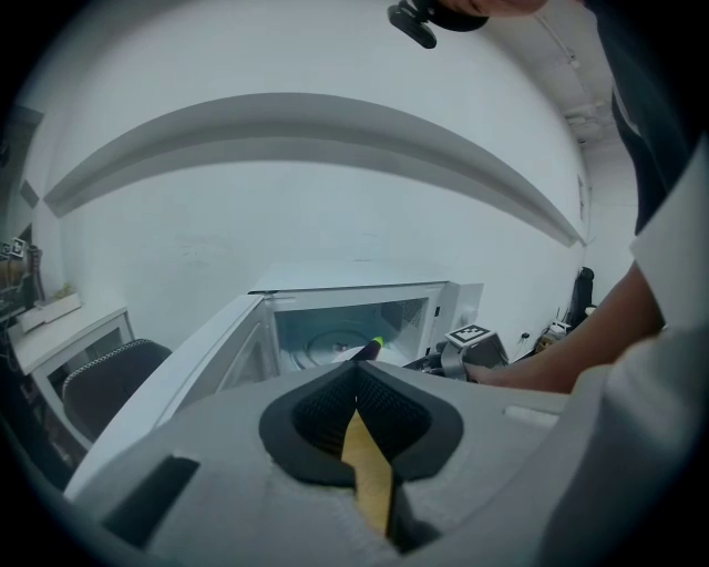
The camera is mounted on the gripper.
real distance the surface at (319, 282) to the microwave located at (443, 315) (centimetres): 27
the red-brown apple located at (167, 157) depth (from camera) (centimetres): not visible
